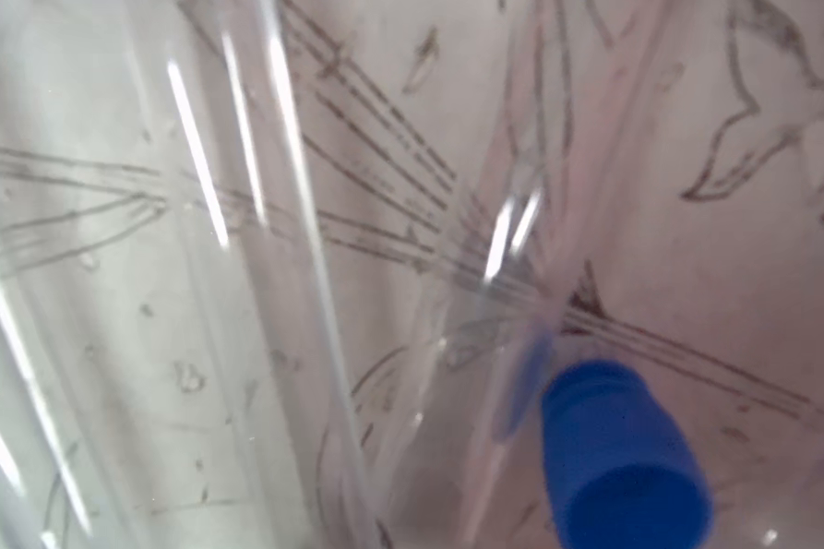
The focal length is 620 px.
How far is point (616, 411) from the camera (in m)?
0.066
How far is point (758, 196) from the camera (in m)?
0.068
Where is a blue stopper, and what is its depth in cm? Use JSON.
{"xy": [630, 499], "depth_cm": 6.3}
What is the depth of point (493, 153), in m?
0.068
